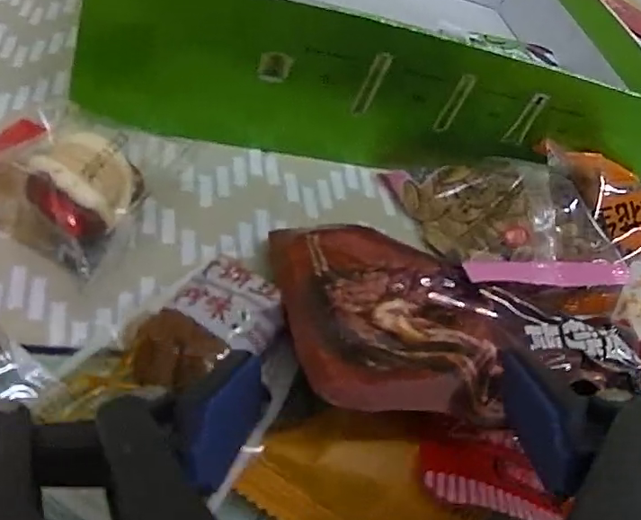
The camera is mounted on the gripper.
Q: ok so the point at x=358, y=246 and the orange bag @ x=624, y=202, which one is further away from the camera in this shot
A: The orange bag @ x=624, y=202 is the farther one.
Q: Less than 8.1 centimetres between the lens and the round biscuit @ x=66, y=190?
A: no
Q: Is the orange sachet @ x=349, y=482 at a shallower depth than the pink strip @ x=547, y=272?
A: yes
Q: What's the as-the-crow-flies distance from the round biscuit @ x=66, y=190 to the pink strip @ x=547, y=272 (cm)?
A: Close to 16.2 centimetres.
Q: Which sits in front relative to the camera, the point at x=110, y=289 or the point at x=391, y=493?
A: Should be the point at x=391, y=493.
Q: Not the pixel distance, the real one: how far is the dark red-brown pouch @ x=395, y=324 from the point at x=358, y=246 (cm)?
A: ~3.9 centimetres
